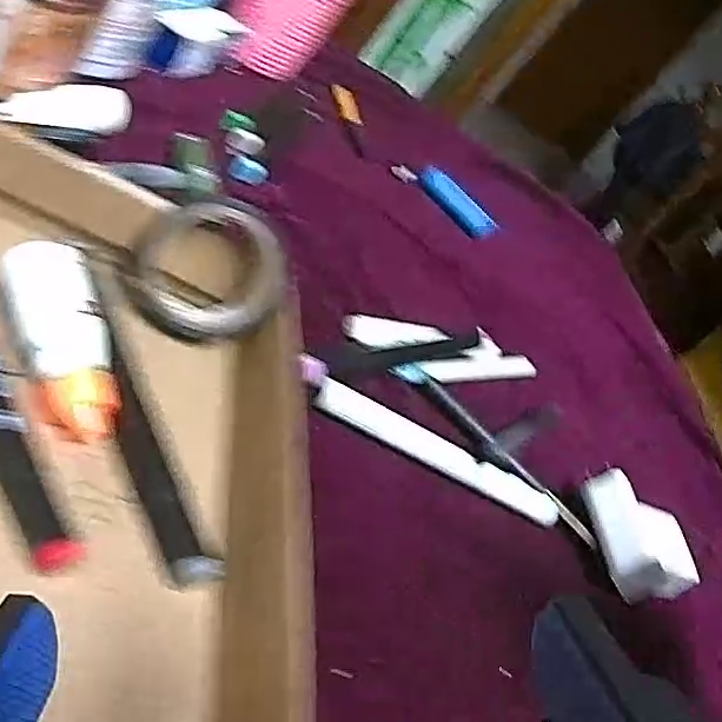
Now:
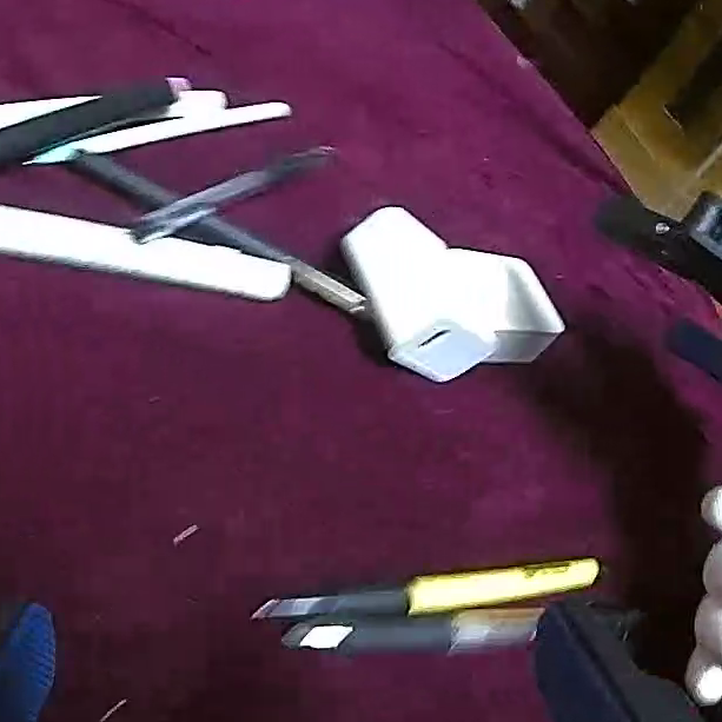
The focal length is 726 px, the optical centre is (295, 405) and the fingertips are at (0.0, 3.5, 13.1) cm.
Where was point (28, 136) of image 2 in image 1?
[399, 354]
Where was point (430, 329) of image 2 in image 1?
[640, 567]
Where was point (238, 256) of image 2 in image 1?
[526, 486]
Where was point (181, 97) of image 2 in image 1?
[480, 344]
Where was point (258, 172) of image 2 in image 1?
[533, 424]
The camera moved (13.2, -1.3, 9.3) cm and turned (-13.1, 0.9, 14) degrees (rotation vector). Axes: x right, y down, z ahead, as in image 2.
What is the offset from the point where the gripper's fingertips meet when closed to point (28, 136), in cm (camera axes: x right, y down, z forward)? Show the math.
In image 1: (399, 354)
Lens distortion: too large to triangulate
Depth ≈ 24.7 cm
Right of the camera ≈ -10.1 cm
Down from the camera ≈ -10.2 cm
From the fingertips = (right, down, depth) − fingertips = (-10.1, -10.2, 24.7) − (0.0, 3.5, 13.1) = (-10.1, -13.7, 11.6) cm
If I closed now, would that point be between the fingertips? no
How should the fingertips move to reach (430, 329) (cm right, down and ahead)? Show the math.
In image 1: (640, 567)
Lens distortion: too large to triangulate
Depth ≈ 25.4 cm
Right of the camera = (x − centre x) × depth ÷ focal length = (430 − 295) × 25.4 ÷ 726 = 4.7 cm
Down from the camera = (y − centre y) × depth ÷ focal length = (329 − 405) × 25.4 ÷ 726 = -2.7 cm
From the fingertips = (right, down, depth) − fingertips = (4.7, -2.7, 25.4) − (0.0, 3.5, 13.1) = (4.7, -6.2, 12.3) cm
If I closed now, would that point be between the fingertips? no
